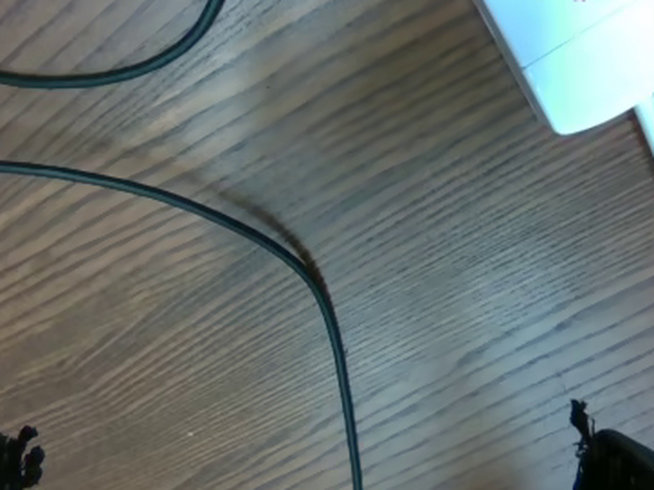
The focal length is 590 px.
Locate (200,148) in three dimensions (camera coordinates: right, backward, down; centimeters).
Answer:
(-5.1, -23.4, -3.9)

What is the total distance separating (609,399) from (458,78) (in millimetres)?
169

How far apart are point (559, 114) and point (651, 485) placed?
14.4 centimetres

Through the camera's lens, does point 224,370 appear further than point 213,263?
Yes

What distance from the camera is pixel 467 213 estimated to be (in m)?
0.242

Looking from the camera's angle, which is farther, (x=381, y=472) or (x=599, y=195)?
(x=381, y=472)

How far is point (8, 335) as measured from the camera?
278 millimetres

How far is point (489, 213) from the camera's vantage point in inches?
9.50

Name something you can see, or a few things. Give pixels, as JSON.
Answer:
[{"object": "cable", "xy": [343, 375]}]

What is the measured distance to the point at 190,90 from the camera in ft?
0.734

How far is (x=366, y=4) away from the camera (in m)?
0.209

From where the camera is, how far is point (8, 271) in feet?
0.859

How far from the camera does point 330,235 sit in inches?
9.76

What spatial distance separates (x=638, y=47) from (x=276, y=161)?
0.131 metres

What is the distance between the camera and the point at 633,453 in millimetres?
84

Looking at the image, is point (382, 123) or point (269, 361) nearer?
point (382, 123)

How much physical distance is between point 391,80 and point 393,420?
164mm

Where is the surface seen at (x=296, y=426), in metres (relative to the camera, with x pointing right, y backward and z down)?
(-0.016, -0.294, 0.091)
